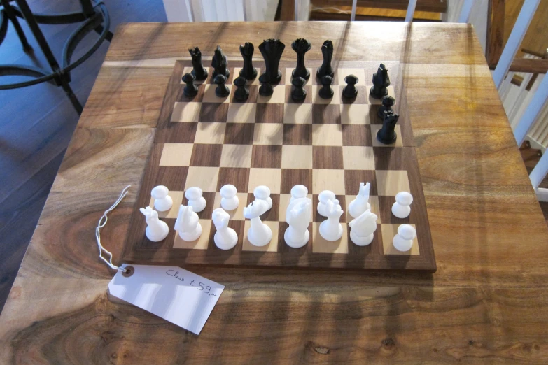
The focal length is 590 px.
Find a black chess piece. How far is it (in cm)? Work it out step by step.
Position in the image: (272, 58)
Opposite edges: (271, 39), (274, 83)
Size in pixels = sqrt((274 - 271)^2 + (83 - 39)^2) = 44 px
True size: about 6.0 cm
Distance = focal length * true size / size in pixels = 590 * 6.0 / 44 = 80.5 cm
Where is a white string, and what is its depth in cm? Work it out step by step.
Position in the image: (102, 225)
Opposite edges: (106, 263), (125, 187)
Size in pixels = sqrt((125 - 106)^2 + (263 - 187)^2) = 78 px
True size: about 9.4 cm
Distance = focal length * true size / size in pixels = 590 * 9.4 / 78 = 71.1 cm
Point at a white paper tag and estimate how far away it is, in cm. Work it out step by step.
Position in the image: (169, 294)
Opposite edges: (111, 280), (215, 304)
Size in pixels = sqrt((215 - 111)^2 + (304 - 280)^2) = 107 px
True size: about 11.6 cm
Distance = focal length * true size / size in pixels = 590 * 11.6 / 107 = 64.0 cm
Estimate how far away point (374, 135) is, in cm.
77.0
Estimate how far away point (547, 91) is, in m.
0.913
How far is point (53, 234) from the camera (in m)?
0.696
